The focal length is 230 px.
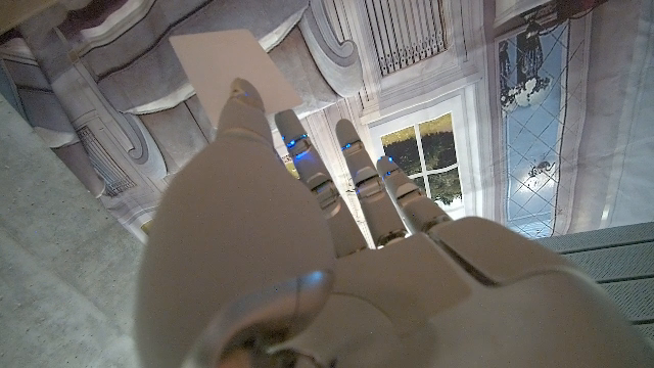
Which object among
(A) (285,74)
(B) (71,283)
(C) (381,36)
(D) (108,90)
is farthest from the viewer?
(B) (71,283)

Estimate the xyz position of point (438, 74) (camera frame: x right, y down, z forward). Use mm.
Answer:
(253, -235, 499)

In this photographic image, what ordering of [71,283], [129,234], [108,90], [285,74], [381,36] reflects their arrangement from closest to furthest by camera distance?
[381,36] < [285,74] < [108,90] < [71,283] < [129,234]

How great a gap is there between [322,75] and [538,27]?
1.438ft

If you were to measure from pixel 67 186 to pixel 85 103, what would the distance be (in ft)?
0.915

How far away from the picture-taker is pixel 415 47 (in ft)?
1.574

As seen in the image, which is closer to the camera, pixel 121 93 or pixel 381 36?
pixel 381 36

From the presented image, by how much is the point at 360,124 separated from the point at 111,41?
0.616 m

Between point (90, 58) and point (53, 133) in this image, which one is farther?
point (53, 133)

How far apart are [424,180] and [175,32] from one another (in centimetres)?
67.8

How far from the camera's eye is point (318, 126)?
58.7 cm

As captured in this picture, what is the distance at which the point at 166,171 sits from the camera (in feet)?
2.311

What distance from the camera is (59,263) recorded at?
2.155 ft

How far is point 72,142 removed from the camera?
2.063ft

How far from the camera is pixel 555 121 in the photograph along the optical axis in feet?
1.709

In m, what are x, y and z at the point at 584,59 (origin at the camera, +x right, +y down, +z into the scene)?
(0.534, -0.247, 0.467)

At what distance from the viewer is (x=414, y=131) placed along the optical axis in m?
0.555

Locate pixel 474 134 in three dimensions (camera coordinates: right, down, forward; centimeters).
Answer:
(36.5, -12.5, 54.9)

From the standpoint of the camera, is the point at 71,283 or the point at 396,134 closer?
the point at 396,134

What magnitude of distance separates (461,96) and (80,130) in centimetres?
99.0

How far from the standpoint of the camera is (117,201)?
747mm

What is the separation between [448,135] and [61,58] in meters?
0.952

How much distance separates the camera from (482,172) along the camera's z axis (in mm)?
588
